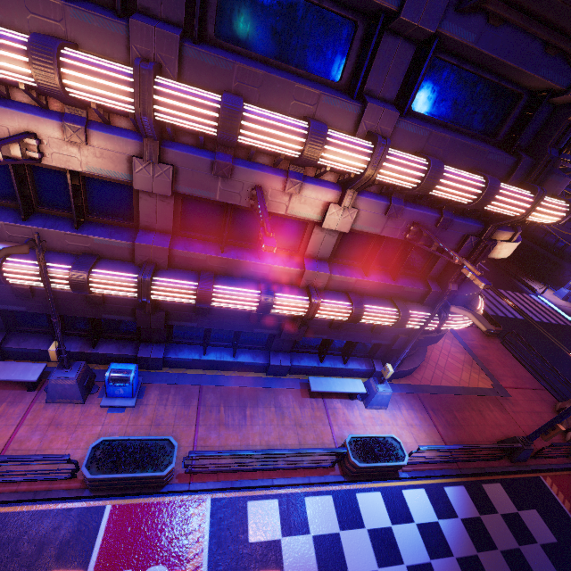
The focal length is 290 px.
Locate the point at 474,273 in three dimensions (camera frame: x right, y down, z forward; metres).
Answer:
(4.35, -0.28, 6.58)

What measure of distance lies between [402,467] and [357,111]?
38.5 feet

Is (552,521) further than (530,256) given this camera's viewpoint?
No

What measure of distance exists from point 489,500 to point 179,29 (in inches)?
667

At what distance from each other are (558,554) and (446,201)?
12546mm

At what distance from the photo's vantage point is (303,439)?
1033 centimetres

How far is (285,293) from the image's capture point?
9.09 m

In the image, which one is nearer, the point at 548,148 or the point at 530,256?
the point at 548,148

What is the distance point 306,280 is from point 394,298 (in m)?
3.62

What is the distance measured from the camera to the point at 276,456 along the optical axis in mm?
9594

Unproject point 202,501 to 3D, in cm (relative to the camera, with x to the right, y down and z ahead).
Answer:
(-240, 623, 822)

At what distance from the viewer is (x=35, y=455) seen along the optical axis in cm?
689

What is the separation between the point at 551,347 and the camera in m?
21.5

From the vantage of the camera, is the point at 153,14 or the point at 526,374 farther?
the point at 526,374

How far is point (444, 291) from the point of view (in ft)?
34.5

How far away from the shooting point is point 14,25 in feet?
17.0

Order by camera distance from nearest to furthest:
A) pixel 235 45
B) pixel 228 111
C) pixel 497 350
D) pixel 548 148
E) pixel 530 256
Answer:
pixel 228 111, pixel 235 45, pixel 548 148, pixel 497 350, pixel 530 256

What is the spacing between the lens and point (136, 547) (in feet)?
23.4

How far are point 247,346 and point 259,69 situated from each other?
929cm

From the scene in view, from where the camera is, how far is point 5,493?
7.12 meters

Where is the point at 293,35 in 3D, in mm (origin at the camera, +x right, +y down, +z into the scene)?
(188, -5564, 6348)

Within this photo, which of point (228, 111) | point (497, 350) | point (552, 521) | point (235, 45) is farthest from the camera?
point (497, 350)

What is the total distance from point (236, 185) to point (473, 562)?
13.3 m
